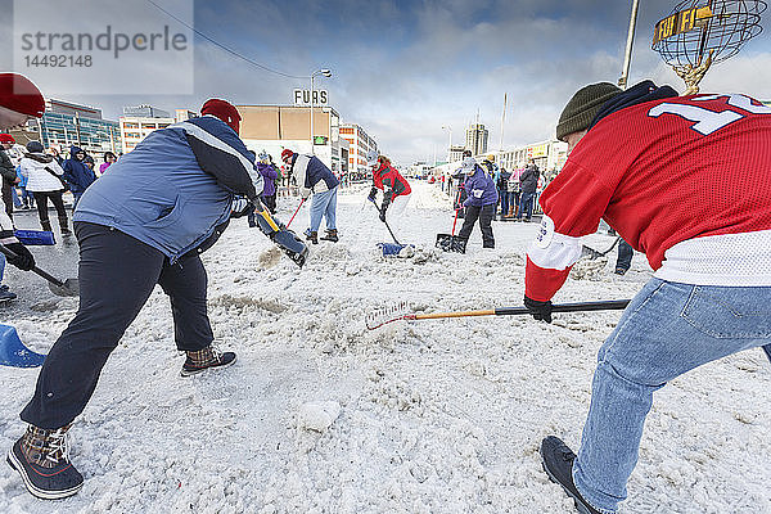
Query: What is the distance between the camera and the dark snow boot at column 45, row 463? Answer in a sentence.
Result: The range from the camera to the dark snow boot at column 45, row 463 is 1.39 metres.
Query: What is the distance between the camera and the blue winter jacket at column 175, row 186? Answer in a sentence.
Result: The range from the camera to the blue winter jacket at column 175, row 186 is 1.55 metres.
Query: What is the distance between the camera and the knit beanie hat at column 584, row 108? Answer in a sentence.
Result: The range from the camera to the knit beanie hat at column 584, row 108 is 1.40 metres.
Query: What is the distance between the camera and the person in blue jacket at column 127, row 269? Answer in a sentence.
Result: The range from the camera to the person in blue jacket at column 127, row 269 is 1.46 metres.
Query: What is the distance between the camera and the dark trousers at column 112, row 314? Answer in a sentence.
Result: The range from the camera to the dark trousers at column 112, row 314 is 1.43 metres.
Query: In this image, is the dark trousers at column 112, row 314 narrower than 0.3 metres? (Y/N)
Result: N
